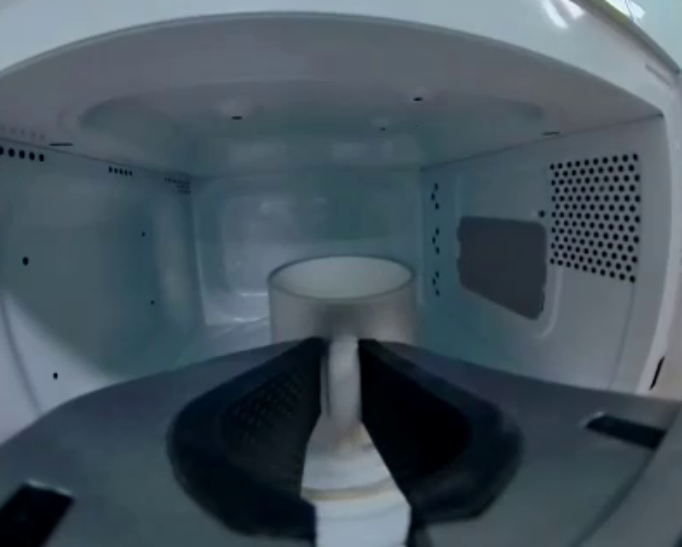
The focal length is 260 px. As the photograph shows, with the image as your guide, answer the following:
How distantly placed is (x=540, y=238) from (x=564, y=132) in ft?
0.23

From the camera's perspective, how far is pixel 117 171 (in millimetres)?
150

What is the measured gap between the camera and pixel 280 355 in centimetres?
9.8

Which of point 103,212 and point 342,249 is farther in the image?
point 342,249

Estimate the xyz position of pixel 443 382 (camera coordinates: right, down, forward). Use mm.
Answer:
(30, 33, 74)

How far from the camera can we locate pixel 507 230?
183 millimetres

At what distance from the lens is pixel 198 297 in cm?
29.0

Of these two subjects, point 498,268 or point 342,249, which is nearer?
point 498,268

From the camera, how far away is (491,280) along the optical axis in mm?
210

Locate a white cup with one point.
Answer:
[341, 290]

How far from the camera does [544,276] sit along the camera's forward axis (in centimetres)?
15.3

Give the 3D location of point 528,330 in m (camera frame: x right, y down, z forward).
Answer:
(0.137, 0.047, 0.173)

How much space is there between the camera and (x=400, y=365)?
8.9cm

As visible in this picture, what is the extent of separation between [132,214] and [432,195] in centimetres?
30.6

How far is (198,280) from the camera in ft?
0.96

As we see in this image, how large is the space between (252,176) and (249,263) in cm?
10.6

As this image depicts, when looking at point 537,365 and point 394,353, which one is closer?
point 394,353

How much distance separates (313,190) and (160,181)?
169mm
